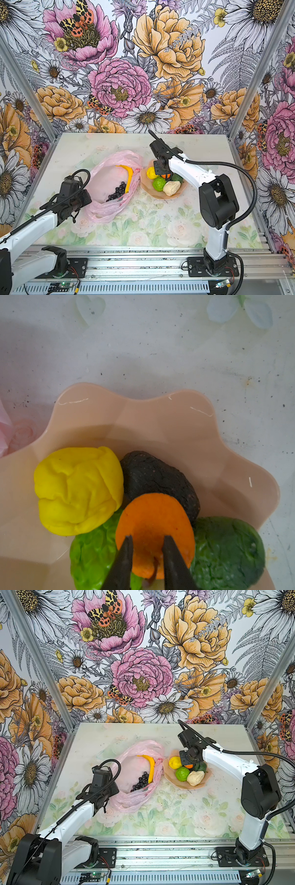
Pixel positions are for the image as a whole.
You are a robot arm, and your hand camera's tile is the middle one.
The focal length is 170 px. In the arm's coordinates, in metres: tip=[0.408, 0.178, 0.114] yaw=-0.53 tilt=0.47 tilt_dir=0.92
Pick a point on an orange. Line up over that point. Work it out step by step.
Orange: at (154, 514)
Spot straight below the gripper: (146, 545)
Gap right in the image ≈ 0.006 m
Gap up in the image ≈ 0.013 m
Image right, in the arm's axes = (cos(yaw), sin(yaw)) = (cos(-0.53), sin(-0.53)) = (0.863, -0.506)
Image up, in the arm's axes = (-sin(yaw), cos(yaw)) = (0.506, 0.863)
Move = gap right × image right + gap up × image up = 0.006 × (0.863, -0.506) + 0.013 × (0.506, 0.863) = (0.012, 0.008) m
New position = tip + move = (0.408, 0.178) + (0.012, 0.008) = (0.420, 0.186) m
Length of the move = √(0.012² + 0.008²) = 0.014 m
Lined up before the move (within 0.02 m)? 0.014 < 0.02, so yes
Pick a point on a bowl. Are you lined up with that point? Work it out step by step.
Bowl: at (159, 428)
Spot straight below the gripper: (146, 545)
Gap right in the image ≈ 0.018 m
Gap up in the image ≈ 0.072 m
Image right, in the arm's axes = (cos(yaw), sin(yaw)) = (cos(-0.53), sin(-0.53)) = (0.863, -0.506)
Image up, in the arm's axes = (-sin(yaw), cos(yaw)) = (0.506, 0.863)
Move = gap right × image right + gap up × image up = 0.018 × (0.863, -0.506) + 0.072 × (0.506, 0.863) = (0.052, 0.053) m
New position = tip + move = (0.408, 0.178) + (0.052, 0.053) = (0.460, 0.231) m
Length of the move = √(0.052² + 0.053²) = 0.074 m
Lined up (within 0.02 m)? 0.074 ≥ 0.02, so no
